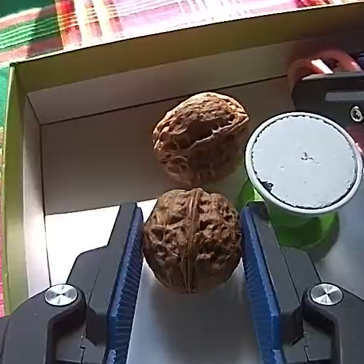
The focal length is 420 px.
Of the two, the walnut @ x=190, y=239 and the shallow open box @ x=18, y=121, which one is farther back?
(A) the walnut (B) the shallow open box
B
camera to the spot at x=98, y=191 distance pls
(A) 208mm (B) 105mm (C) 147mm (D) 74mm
C
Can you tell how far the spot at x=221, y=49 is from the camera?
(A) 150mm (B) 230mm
A
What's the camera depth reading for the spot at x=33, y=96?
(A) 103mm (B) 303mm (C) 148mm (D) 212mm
C
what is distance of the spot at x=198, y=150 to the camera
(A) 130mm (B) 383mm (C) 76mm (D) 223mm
A
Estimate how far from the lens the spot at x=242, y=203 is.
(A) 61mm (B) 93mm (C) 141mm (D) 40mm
C
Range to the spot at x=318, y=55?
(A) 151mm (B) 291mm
A
